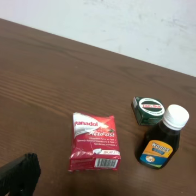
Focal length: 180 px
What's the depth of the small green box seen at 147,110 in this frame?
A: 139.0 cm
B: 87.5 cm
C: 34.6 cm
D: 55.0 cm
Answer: C
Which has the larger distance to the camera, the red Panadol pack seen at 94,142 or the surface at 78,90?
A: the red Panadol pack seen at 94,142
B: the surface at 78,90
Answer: B
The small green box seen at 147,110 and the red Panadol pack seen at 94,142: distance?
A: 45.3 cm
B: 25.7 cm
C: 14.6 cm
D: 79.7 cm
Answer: C
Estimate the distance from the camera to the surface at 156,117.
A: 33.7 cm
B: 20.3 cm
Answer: A
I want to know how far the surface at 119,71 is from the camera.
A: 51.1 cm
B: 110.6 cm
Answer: A
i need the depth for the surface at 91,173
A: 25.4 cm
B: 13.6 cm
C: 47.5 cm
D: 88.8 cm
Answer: A
